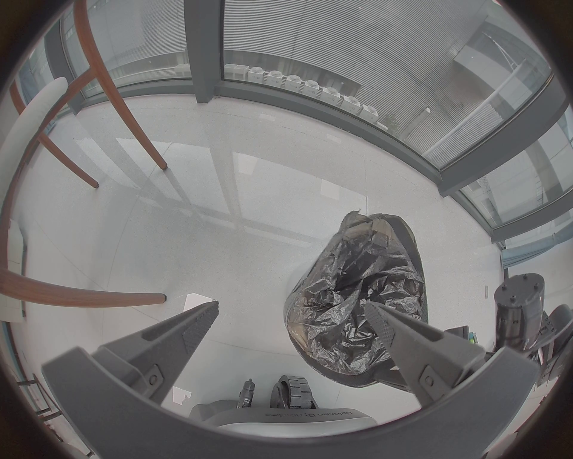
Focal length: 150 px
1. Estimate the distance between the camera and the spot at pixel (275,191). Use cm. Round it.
Roughly 48 centimeters.
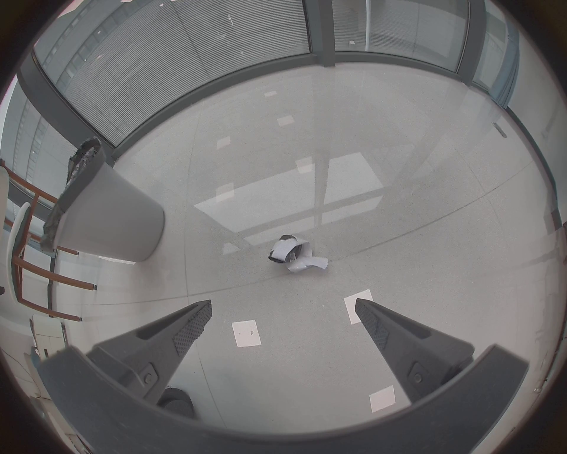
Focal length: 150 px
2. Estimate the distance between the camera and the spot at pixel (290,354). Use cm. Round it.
Roughly 19 centimeters.
